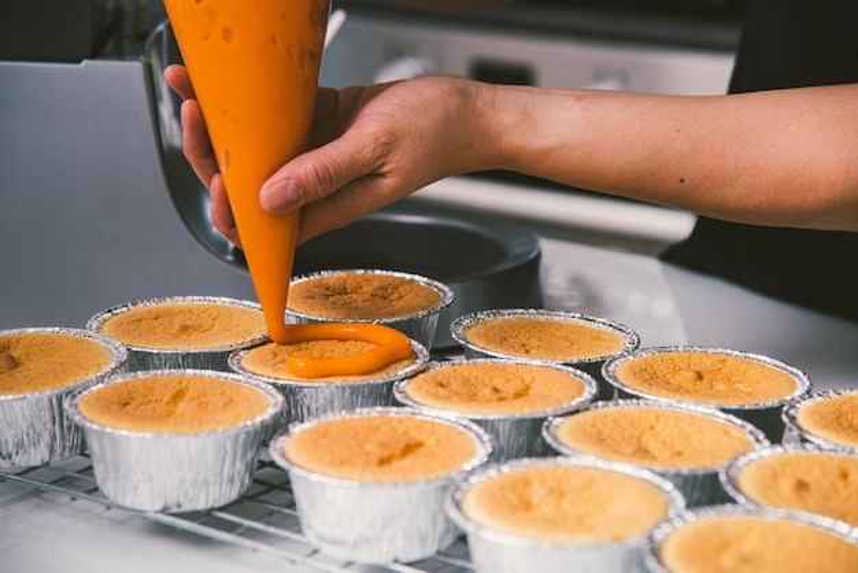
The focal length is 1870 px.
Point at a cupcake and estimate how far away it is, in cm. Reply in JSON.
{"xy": [659, 442], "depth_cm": 65.2}
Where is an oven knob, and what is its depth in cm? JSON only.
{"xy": [403, 69], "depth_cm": 133.2}
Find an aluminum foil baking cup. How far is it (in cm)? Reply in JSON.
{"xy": [680, 477], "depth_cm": 62.6}
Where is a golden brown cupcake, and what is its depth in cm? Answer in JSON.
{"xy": [565, 505], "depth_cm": 59.6}
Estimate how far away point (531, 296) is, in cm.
84.3
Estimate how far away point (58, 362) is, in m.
0.715
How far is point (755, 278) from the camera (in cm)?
93.0
